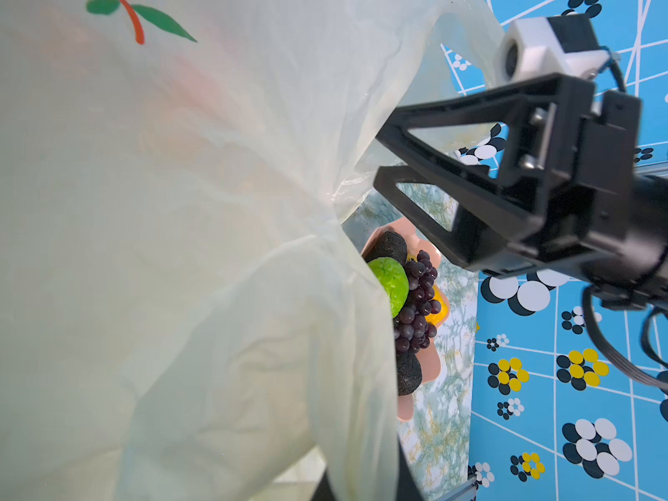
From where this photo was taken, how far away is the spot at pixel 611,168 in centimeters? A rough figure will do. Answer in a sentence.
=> Its depth is about 9 centimeters.
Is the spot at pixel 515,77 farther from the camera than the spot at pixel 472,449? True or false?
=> false
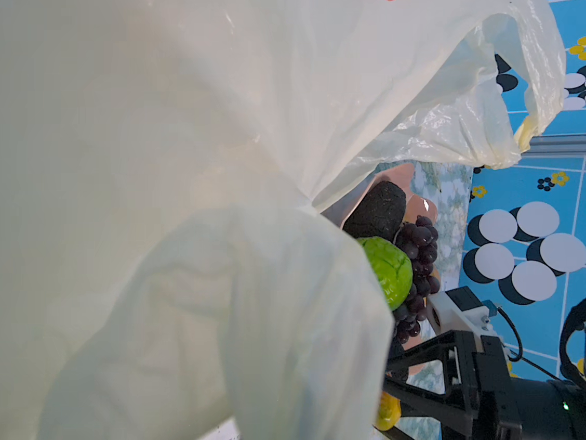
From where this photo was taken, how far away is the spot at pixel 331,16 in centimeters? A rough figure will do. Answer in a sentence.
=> Its depth is about 14 centimeters.
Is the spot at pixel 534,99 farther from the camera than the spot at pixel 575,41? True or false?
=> false
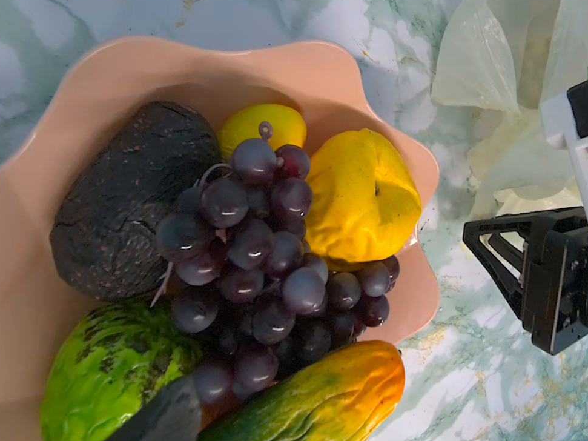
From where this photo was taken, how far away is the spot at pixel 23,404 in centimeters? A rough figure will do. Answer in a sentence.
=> Its depth is about 22 centimeters.
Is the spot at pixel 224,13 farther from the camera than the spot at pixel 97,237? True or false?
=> true
